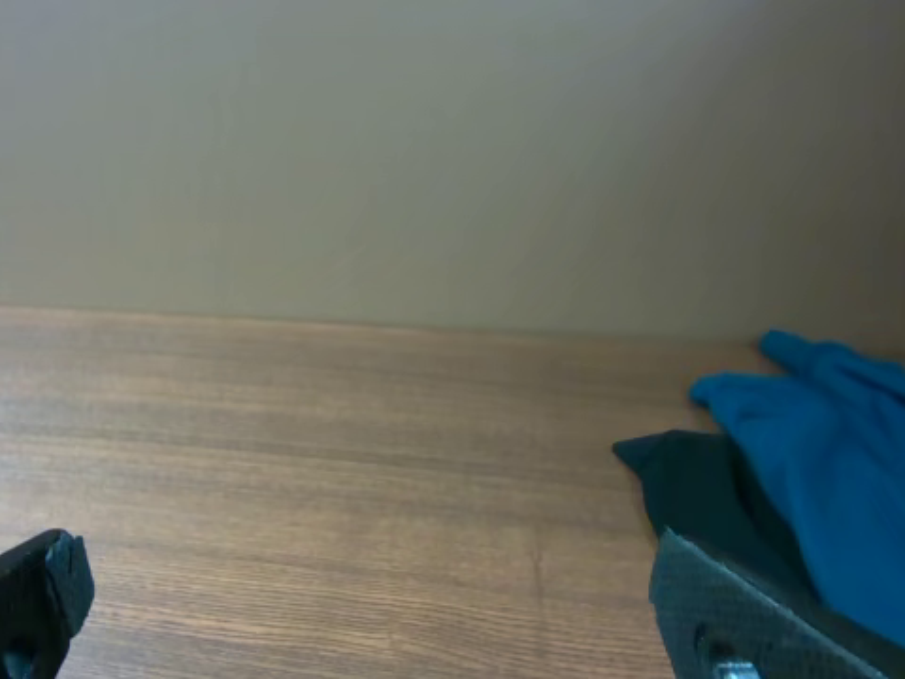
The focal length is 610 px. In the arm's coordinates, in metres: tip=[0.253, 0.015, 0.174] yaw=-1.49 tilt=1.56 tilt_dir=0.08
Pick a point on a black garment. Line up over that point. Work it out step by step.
Black garment: pixel (706, 498)
Where the gripper would land: below the picture
Offset right in the picture ≈ 0.205 m
Offset up in the picture ≈ 0.223 m
Picture right, in the arm's axes = (cos(yaw), sin(yaw)) = (cos(-1.49), sin(-1.49)) = (0.081, -0.997)
Picture up, in the arm's axes = (-sin(yaw), cos(yaw)) = (0.997, 0.081)
Move = offset right × picture right + offset up × picture up = 0.205 × (0.081, -0.997) + 0.223 × (0.997, 0.081) = (0.239, -0.186) m
New position = tip + move = (0.253, 0.015) + (0.239, -0.186) = (0.492, -0.171) m
Distance to move = √(0.239² + (-0.186)²) = 0.303 m
Lined up before moving (within 0.02 m)? 0.303 ≥ 0.02, so no
